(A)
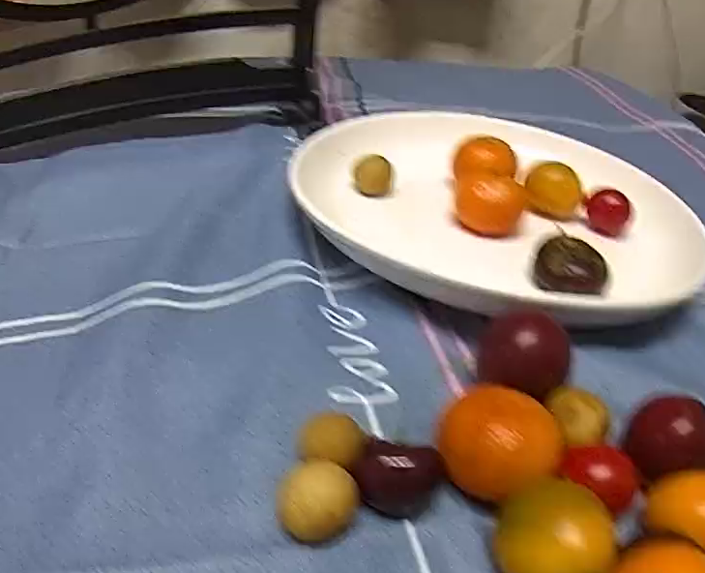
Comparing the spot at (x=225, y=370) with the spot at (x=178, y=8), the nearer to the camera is the spot at (x=225, y=370).
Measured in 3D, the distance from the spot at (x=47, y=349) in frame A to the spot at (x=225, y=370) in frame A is 9.0 cm.
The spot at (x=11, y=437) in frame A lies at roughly 20.7 cm from the camera.
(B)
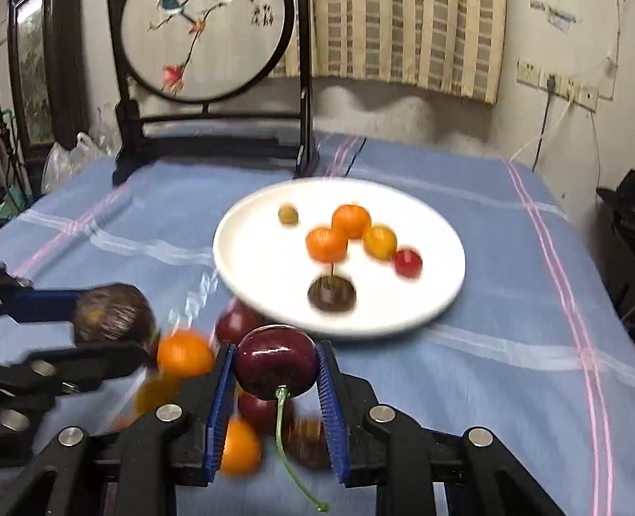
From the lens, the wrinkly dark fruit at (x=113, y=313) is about 12.4 cm away.
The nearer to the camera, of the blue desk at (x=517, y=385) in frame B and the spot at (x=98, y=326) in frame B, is the spot at (x=98, y=326) in frame B.
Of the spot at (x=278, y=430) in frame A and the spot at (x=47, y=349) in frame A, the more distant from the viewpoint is the spot at (x=47, y=349) in frame A.
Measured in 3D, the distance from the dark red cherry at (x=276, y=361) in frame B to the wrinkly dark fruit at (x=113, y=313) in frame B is 7.9 cm.
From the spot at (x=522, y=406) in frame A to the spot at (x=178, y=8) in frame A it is 107.5 cm.
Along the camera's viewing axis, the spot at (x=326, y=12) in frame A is 107.9 cm out.
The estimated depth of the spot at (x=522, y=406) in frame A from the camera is 19.1 cm.
